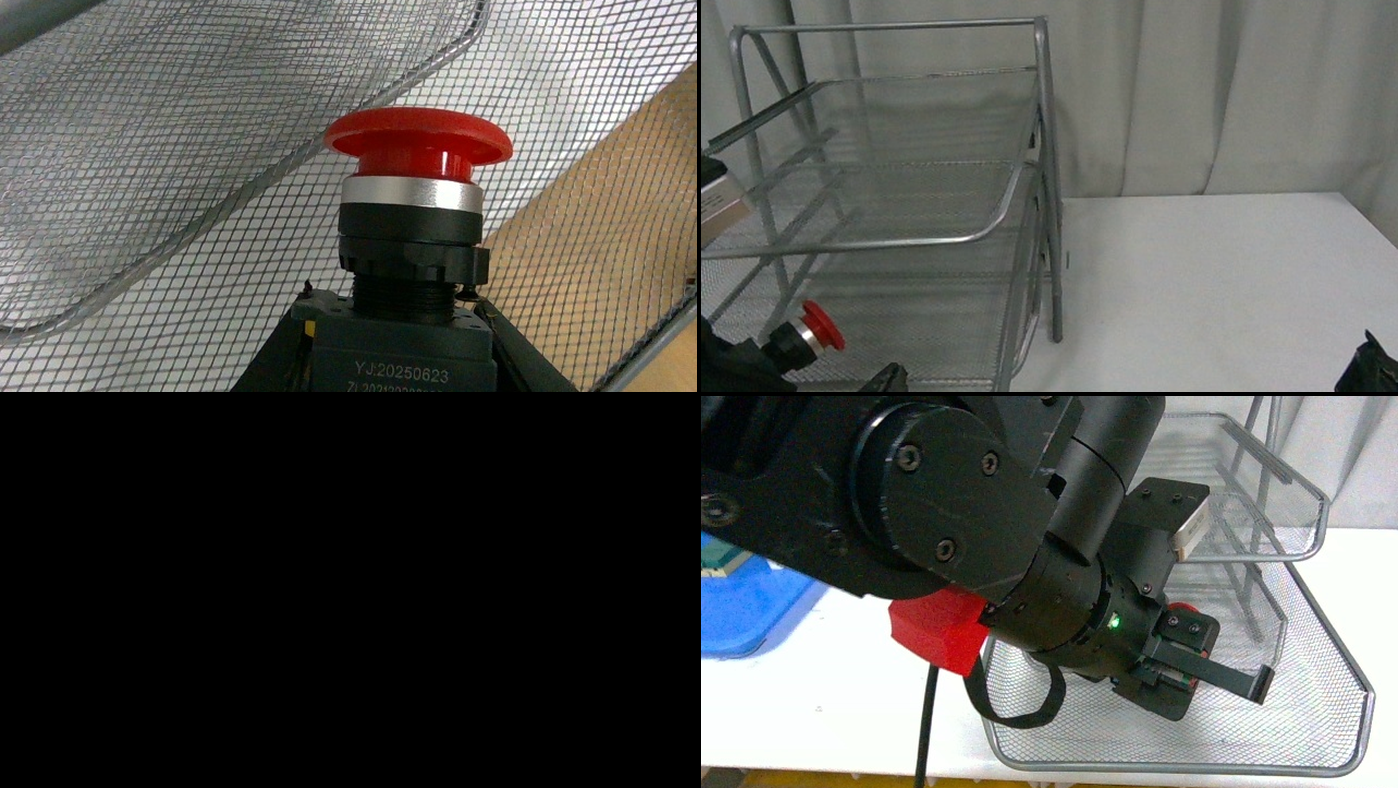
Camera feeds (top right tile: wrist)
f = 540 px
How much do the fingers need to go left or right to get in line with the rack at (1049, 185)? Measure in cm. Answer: Just about 2.0 cm left.
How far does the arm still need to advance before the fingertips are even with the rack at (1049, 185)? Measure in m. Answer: 0.356 m from the fingertips.
